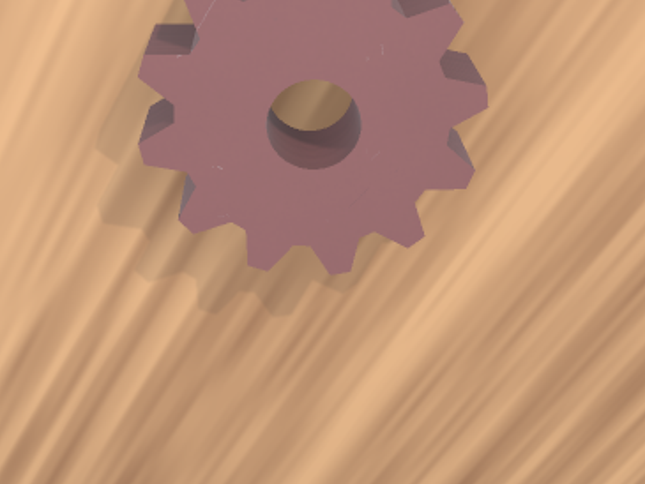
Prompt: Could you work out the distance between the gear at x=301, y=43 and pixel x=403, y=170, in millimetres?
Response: 27 mm

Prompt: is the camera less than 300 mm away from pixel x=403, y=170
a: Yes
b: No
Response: a

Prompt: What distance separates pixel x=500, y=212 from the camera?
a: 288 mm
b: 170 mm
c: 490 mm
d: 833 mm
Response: b

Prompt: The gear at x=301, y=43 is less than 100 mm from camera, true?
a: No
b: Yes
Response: a

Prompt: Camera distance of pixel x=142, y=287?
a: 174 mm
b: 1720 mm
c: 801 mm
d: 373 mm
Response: a

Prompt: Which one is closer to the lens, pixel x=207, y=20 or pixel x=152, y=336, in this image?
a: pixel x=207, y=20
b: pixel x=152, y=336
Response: a

